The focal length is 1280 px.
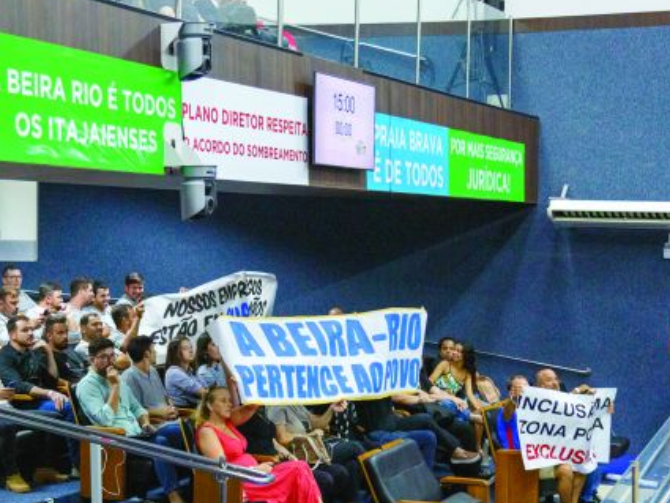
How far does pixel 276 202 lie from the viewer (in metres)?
16.6

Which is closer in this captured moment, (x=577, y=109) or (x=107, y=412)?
(x=107, y=412)

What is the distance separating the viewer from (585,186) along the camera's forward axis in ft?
49.5

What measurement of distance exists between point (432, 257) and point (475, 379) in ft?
12.3

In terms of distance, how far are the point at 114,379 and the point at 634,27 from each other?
8.40 m

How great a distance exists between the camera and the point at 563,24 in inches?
596

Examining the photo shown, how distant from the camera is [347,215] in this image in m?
16.5

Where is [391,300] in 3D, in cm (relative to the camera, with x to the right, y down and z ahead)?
(72, 62, 1628)

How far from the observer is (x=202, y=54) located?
8.11 metres

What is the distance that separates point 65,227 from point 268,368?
9.21 meters

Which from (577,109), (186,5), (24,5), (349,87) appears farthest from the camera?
(577,109)

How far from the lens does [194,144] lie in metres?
8.35

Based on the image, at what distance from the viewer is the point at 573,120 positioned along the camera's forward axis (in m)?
15.1

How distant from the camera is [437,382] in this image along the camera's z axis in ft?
40.1

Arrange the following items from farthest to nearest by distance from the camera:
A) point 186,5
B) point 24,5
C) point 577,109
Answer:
point 577,109 → point 186,5 → point 24,5

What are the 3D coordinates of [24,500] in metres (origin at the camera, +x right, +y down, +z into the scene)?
(-2.08, 1.67, 8.43)

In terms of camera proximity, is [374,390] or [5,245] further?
[5,245]

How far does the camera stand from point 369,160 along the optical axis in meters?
10.7

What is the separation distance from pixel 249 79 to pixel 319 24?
1.49 meters

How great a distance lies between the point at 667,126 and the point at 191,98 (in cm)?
790

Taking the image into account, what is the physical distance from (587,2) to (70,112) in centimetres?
1076

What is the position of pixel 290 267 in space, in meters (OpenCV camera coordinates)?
(-0.57, 0.20, 16.51)

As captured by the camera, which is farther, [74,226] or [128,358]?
[74,226]
